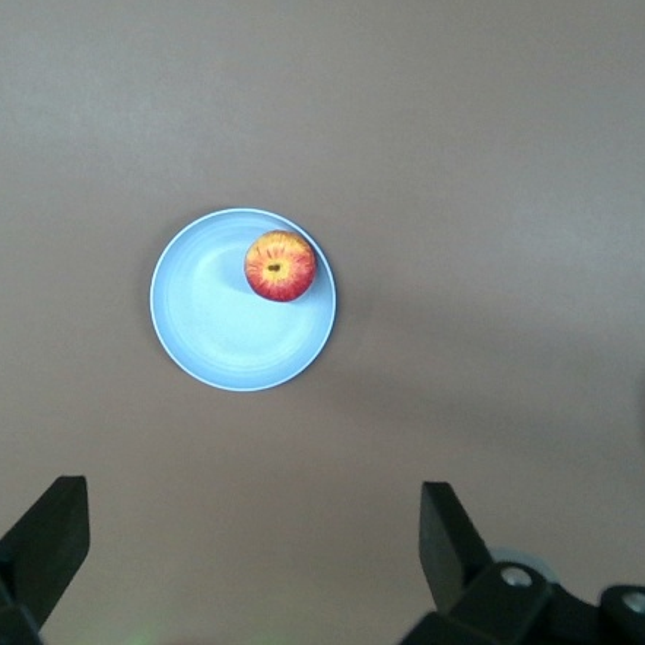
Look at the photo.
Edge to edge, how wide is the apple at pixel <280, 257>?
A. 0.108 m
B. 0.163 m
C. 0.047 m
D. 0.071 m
D
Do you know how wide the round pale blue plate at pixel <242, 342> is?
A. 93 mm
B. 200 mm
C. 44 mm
B
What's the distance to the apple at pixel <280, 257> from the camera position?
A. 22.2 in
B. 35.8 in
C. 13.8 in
A
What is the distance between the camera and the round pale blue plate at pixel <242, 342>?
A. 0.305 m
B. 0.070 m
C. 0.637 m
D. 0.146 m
C
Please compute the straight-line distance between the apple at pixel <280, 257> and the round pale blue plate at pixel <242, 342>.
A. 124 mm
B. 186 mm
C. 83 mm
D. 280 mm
A
